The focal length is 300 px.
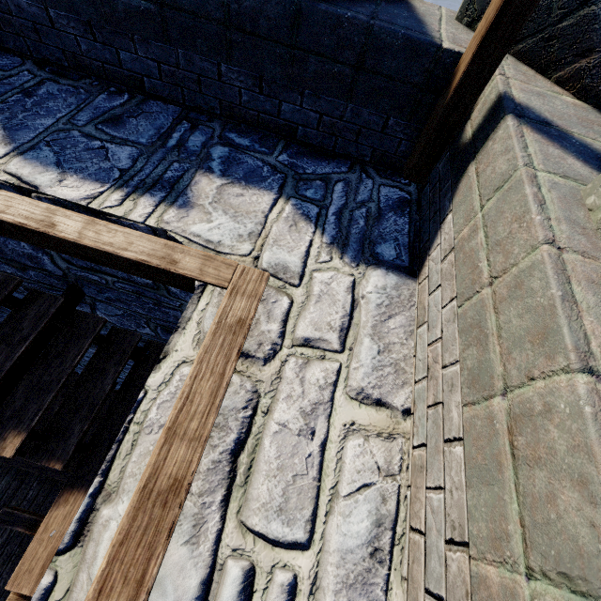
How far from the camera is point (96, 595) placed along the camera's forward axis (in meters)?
1.17

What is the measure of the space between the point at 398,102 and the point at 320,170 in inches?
31.9

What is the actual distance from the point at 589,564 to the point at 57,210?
9.66 ft

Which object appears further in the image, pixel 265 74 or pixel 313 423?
pixel 265 74

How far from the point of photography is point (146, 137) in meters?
2.61

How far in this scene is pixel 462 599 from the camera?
104cm

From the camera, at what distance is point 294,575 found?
52.1 inches

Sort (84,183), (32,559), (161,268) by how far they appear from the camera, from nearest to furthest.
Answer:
(161,268)
(84,183)
(32,559)

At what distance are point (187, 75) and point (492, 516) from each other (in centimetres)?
358

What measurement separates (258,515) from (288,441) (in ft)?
1.12

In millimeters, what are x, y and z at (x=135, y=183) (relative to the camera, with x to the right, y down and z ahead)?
(-1275, -904, 2324)

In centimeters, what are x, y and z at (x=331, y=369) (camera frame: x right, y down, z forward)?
(19, 42, 183)

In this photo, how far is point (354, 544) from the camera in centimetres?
142

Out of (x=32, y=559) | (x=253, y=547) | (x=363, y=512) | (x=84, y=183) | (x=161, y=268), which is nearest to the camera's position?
(x=253, y=547)

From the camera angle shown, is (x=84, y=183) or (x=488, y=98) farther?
(x=84, y=183)

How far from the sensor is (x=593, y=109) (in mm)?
1963

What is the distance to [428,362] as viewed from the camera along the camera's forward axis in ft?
5.78

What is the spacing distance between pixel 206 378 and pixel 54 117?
8.76 ft

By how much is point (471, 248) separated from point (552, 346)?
81cm

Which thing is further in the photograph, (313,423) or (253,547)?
(313,423)

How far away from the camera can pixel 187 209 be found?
228 centimetres

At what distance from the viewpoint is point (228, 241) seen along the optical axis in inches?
86.4

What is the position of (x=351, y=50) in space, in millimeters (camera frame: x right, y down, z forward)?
(380, -1859, 2232)
